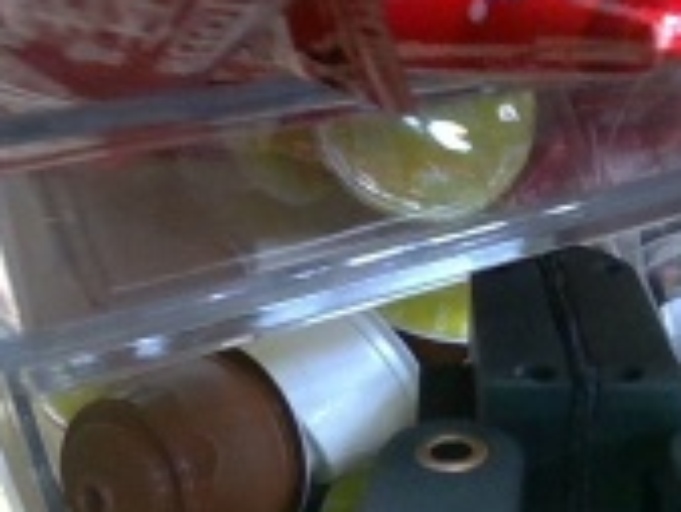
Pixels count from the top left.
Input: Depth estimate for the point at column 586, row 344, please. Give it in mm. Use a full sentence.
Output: The range from the camera to the point at column 586, row 344 is 93 millimeters.
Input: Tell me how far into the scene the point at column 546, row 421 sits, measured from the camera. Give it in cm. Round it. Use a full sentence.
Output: The distance from the camera to the point at column 546, row 421 is 9 centimeters.
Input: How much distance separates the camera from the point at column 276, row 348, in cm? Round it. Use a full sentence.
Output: The range from the camera to the point at column 276, row 348 is 20 centimeters.
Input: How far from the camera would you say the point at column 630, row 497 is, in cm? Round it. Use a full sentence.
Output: Looking through the camera, the point at column 630, row 497 is about 8 centimeters away.
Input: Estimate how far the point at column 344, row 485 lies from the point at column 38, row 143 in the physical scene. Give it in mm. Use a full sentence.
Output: The Euclidean distance from the point at column 38, row 143 to the point at column 344, row 485 measures 142 millimeters.
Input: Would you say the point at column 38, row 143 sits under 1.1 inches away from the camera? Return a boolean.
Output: False
